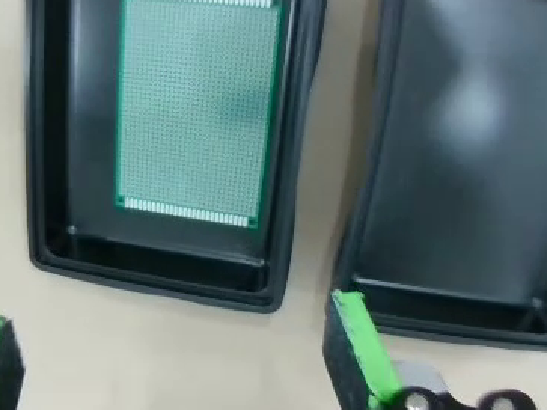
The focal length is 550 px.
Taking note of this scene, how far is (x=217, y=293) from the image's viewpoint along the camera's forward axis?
27.9cm

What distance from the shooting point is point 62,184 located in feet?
0.92

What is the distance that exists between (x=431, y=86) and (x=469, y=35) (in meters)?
0.03

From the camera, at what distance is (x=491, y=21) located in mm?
239

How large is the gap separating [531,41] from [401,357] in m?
0.19

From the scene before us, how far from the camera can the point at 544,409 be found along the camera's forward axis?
31.9 cm

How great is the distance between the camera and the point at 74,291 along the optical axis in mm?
318

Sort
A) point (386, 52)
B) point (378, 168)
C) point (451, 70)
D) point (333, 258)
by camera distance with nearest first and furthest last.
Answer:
1. point (386, 52)
2. point (451, 70)
3. point (378, 168)
4. point (333, 258)

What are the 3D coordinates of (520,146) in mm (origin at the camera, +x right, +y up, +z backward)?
(127, 28, -259)

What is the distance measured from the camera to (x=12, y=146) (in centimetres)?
28.6

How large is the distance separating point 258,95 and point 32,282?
7.33 inches

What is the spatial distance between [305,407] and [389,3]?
24.4cm

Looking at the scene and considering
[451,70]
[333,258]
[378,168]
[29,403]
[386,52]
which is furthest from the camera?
[29,403]

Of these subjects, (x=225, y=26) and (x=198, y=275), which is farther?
(x=198, y=275)

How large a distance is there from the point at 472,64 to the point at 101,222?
21.4 cm

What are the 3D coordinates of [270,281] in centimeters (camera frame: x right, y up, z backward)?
(-0.1, -3.8, -27.0)

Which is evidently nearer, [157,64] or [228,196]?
[157,64]

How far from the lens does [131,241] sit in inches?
11.72

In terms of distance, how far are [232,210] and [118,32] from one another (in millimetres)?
109

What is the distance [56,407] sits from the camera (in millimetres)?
357

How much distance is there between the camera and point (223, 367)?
1.071 feet

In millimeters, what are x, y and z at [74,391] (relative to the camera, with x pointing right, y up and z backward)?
(-135, -132, -348)
